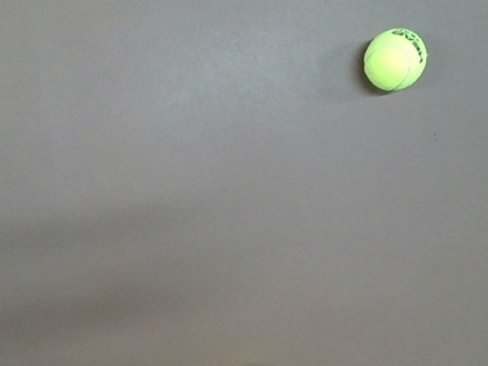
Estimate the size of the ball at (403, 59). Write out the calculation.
True span ~ 6.7 cm
Endpoints: (364, 59), (426, 59)
Apparent span = 426 - 364 = 62 px
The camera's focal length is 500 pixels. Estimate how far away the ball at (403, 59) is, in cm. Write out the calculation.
Depth = focal length * true span / apparent span = 500 * 6.7 / 62 = 54.0 cm
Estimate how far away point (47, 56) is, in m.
0.58
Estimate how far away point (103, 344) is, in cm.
66.8
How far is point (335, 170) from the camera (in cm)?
62.6
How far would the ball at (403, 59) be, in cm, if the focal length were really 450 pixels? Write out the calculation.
Depth = focal length * true span / apparent span = 450 * 6.7 / 62 = 48.6 cm
